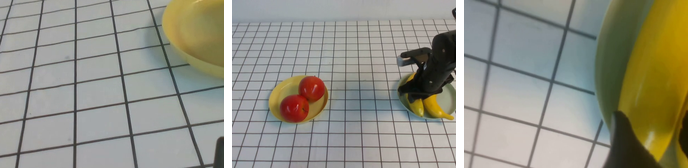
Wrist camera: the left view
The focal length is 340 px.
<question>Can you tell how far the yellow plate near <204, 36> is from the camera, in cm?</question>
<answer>Approximately 36.9 centimetres.</answer>
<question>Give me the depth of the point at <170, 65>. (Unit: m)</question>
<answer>Roughly 0.346 metres from the viewpoint.</answer>
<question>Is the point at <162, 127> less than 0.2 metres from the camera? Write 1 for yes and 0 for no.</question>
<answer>0</answer>
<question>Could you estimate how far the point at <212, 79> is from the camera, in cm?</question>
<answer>32.1 centimetres, roughly.</answer>
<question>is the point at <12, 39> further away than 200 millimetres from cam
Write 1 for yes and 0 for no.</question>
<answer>1</answer>
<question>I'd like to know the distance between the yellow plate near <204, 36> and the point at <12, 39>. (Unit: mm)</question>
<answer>Straight line: 232 millimetres.</answer>
